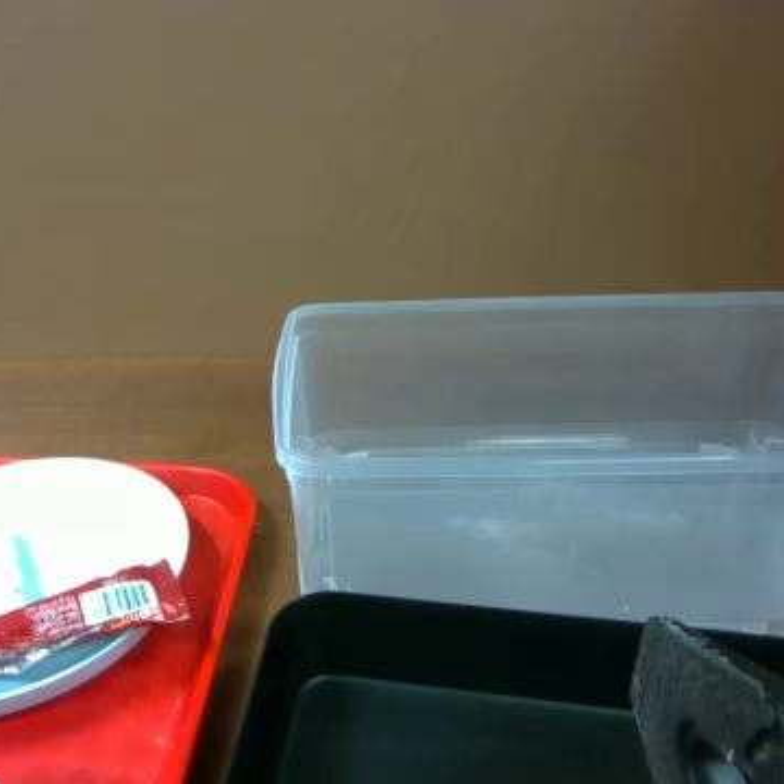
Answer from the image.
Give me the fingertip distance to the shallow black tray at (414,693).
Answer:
approximately 23.2 cm
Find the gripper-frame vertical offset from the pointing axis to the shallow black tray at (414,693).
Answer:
17.1 cm down
